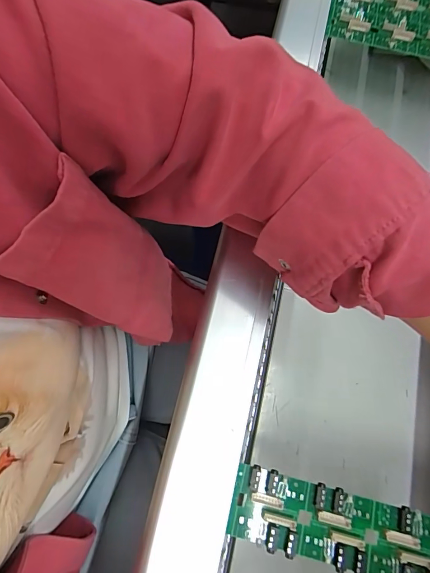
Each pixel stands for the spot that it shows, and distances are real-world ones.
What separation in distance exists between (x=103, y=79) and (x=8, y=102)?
36mm

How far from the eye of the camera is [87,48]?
0.130m

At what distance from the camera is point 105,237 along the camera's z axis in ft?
0.626

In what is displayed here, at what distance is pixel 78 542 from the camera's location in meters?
0.307

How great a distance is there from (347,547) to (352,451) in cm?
11.8

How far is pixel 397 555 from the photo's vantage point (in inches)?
9.41

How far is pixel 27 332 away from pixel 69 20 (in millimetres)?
152

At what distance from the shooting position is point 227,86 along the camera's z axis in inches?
6.18

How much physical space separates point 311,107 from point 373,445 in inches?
12.19

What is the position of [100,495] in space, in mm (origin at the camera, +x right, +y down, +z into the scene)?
(-113, 205, 367)

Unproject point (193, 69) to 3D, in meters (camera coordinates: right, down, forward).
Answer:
(-0.010, -0.098, 0.155)

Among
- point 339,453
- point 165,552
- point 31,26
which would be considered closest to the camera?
point 31,26

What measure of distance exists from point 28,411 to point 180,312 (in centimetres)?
24.1

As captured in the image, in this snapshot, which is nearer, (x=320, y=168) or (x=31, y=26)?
(x=31, y=26)

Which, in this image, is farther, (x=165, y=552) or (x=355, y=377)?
(x=355, y=377)

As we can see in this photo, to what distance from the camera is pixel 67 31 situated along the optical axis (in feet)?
0.414

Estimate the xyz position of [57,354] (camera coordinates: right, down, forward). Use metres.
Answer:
(-0.094, 0.039, 0.214)

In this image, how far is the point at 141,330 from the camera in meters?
0.291

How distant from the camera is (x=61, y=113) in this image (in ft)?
0.451

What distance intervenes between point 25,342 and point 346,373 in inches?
11.37

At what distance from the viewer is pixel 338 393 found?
0.360 meters

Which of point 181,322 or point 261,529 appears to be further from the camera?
point 181,322

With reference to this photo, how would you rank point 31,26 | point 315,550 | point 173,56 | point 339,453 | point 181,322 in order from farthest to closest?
1. point 181,322
2. point 339,453
3. point 315,550
4. point 173,56
5. point 31,26
